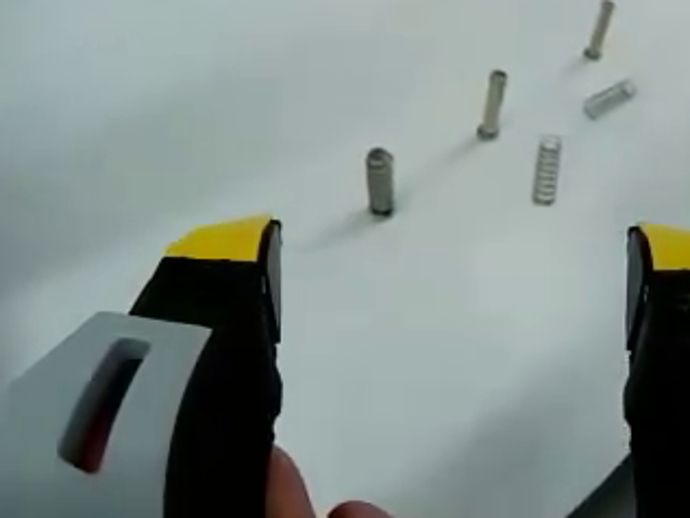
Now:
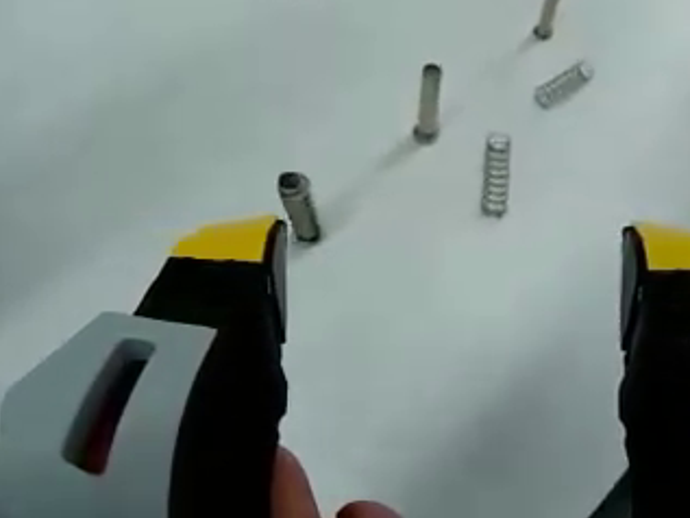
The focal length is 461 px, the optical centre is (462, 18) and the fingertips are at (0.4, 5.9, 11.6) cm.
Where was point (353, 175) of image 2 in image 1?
[423, 162]
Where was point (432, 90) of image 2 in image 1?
[497, 94]
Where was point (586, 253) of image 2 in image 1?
[613, 252]
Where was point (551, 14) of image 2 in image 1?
[601, 37]
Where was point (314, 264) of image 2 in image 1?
[382, 238]
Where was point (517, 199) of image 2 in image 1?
[565, 194]
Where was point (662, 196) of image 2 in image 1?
out of view
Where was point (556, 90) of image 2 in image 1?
[602, 103]
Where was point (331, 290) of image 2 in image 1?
[397, 261]
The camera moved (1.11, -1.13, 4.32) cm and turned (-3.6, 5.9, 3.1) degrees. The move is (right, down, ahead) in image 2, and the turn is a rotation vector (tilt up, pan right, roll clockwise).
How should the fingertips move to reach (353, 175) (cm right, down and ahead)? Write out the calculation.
Match in image 1: (423, 162)
Lens distortion: too large to triangulate
Estimated depth ≈ 25.6 cm
Right of the camera ≈ -6.5 cm
Down from the camera ≈ 9.3 cm
Offset = (right, down, depth) - fingertips = (-6.5, 9.3, 25.6) - (0.4, 5.9, 11.6) = (-6.9, 3.4, 14.0) cm
Between the fingers? no
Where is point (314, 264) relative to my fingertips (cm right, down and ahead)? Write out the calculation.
Match in image 1: (382, 238)
Lens distortion: too large to triangulate
Estimated depth ≈ 20.9 cm
Right of the camera ≈ -7.8 cm
Down from the camera ≈ 13.0 cm
Offset = (right, down, depth) - fingertips = (-7.8, 13.0, 20.9) - (0.4, 5.9, 11.6) = (-8.2, 7.1, 9.3) cm
Between the fingers? no
